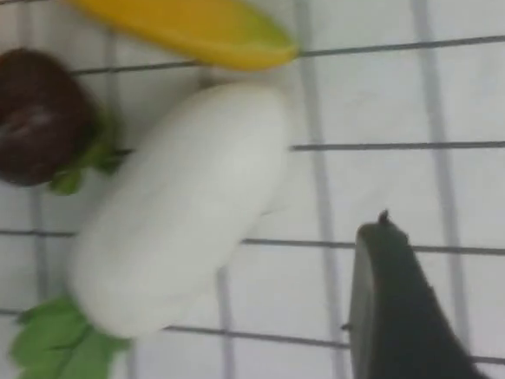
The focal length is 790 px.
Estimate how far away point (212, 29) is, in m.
0.331
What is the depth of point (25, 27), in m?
0.390
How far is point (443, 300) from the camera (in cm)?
30.5
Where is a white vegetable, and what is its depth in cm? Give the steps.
Position in the image: (197, 180)
Edge pixels: (95, 326), (265, 86)
Span in the image = √((265 - 95)² + (326 - 86)²) = 294 px
Physical span ≈ 11.9 cm
Depth = focal length · physical span / span in the image = 790 · 11.9 / 294 = 32.0 cm
